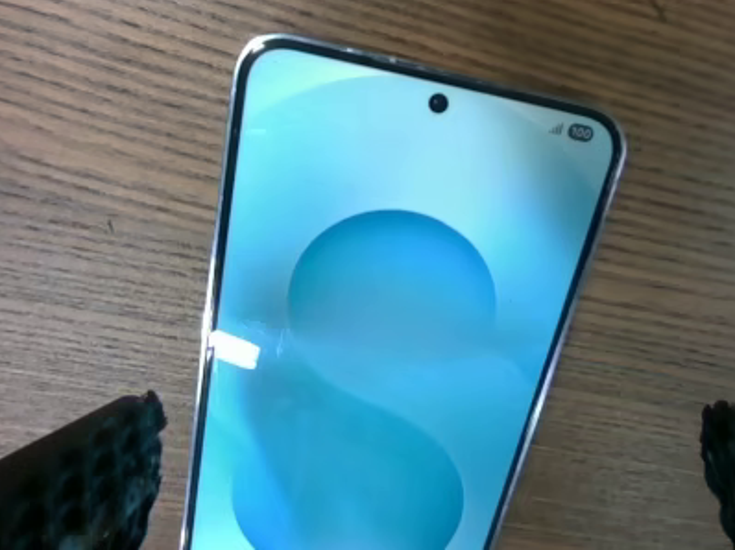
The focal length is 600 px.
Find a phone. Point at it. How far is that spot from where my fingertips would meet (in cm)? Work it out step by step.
Where the fingertips would meet: pixel (438, 431), depth ≈ 9.5 cm
Phone: pixel (420, 179), depth ≈ 10.9 cm
Ahead = object depth - fingertip depth = 10.9 - 9.5 = 1.4 cm
Right of the fingertips ≈ -0.3 cm
Down from the fingertips ≈ -4.1 cm
Distance = √(ahead² + right² + down²) = √(1.4² + (-0.3)² + (-4.1)²) = 4.3 cm
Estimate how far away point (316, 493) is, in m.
0.13
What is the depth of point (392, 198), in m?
0.11
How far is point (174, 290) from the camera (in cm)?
12.2
